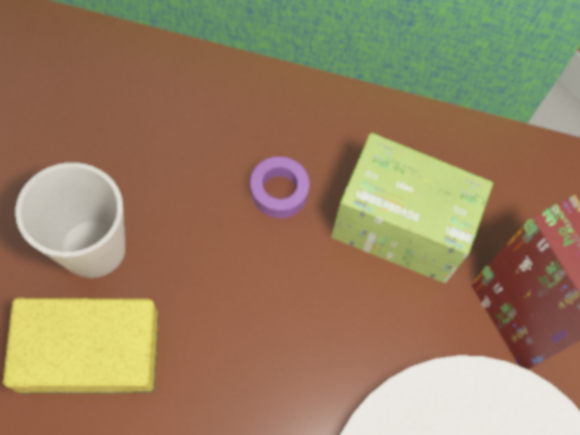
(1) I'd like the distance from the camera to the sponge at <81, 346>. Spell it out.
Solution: Sixty-one centimetres
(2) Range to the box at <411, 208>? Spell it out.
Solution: Sixty-two centimetres
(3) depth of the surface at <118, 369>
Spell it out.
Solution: Sixty centimetres
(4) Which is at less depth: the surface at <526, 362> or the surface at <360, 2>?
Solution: The surface at <526, 362>
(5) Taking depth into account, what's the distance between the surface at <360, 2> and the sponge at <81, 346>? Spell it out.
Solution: Sixty-four centimetres
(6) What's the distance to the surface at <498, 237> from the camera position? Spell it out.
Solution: Seventy centimetres
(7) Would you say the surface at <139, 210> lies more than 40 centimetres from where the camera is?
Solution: Yes
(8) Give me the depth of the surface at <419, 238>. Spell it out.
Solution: Sixty-two centimetres
